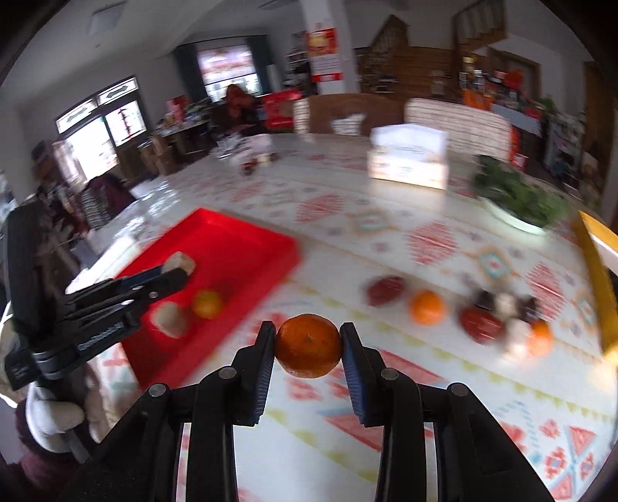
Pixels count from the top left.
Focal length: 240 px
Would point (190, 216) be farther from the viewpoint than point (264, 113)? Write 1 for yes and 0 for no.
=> 0
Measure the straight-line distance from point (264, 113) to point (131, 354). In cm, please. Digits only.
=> 385.2
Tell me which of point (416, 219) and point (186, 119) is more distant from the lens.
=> point (186, 119)
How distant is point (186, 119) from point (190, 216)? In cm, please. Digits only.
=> 399.6
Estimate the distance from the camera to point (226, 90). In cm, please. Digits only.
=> 272.1
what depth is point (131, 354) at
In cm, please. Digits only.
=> 21.4
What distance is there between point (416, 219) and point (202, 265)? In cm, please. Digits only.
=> 31.6
